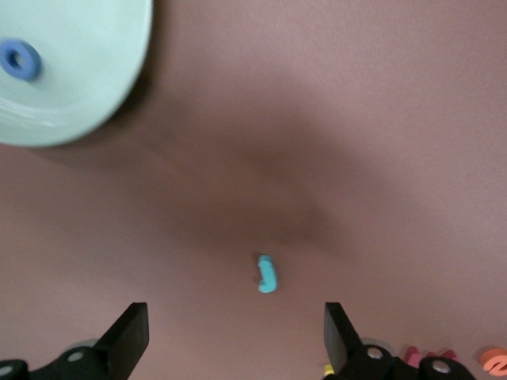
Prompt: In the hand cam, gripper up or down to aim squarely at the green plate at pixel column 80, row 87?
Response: Up

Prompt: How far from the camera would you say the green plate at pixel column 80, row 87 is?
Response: About 0.210 metres

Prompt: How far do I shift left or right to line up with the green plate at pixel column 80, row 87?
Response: Left 0.111 metres

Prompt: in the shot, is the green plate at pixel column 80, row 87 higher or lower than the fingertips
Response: Higher

